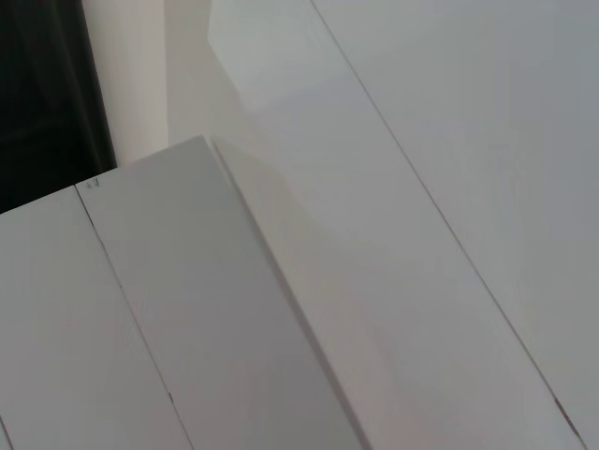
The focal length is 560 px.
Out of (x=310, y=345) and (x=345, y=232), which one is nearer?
(x=345, y=232)

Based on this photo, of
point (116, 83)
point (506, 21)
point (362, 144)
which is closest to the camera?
point (506, 21)

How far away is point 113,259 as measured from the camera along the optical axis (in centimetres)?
132.6

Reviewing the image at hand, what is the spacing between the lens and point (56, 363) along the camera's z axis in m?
1.273

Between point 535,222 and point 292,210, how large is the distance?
572 millimetres

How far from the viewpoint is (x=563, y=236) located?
502 millimetres

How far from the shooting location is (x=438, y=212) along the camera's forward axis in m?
0.639

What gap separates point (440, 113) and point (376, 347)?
1.611 feet

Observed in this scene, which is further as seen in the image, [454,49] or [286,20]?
[286,20]

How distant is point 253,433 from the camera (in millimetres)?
1265

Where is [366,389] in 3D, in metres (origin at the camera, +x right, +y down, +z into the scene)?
(0.117, 0.314, 1.097)

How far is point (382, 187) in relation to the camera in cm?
72.0

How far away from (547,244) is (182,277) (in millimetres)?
957

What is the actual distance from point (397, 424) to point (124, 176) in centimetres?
83.8

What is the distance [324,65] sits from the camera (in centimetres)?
72.8

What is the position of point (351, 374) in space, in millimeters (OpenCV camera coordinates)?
(92, 296, 1138)

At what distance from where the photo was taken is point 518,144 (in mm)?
503

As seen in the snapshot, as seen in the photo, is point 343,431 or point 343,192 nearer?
point 343,192

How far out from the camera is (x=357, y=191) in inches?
30.78

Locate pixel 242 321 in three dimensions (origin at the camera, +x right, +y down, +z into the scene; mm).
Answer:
(-145, 218, 1310)

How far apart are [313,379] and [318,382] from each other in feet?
0.049

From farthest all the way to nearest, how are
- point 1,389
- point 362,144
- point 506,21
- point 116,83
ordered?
point 116,83 > point 1,389 > point 362,144 > point 506,21

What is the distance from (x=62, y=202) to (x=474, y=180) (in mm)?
1077
